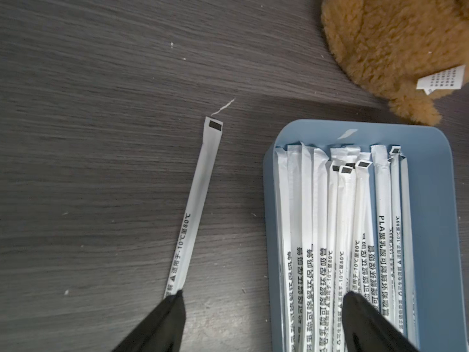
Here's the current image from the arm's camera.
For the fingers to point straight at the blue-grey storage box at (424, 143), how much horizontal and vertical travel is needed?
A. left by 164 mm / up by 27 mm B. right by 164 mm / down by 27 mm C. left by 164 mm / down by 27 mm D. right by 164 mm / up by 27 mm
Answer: D
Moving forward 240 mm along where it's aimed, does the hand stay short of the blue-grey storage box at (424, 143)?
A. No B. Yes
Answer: A
